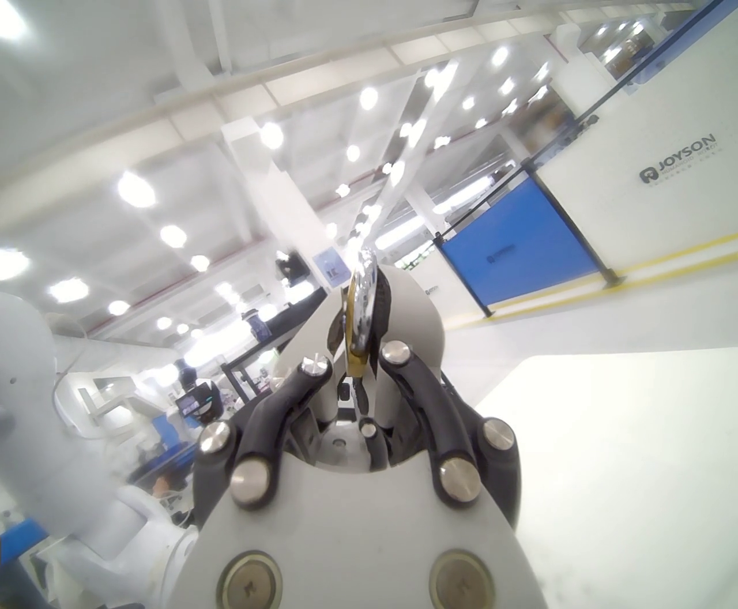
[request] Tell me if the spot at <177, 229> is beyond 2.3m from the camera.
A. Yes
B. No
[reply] A.
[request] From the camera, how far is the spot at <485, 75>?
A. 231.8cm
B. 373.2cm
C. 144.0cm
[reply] B.
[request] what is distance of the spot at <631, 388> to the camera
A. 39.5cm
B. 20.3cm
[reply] A.
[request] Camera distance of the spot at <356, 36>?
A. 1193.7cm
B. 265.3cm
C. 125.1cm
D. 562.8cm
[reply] B.
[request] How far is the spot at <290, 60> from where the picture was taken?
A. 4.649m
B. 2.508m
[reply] B.
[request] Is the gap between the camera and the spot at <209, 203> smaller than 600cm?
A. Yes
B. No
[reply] A.
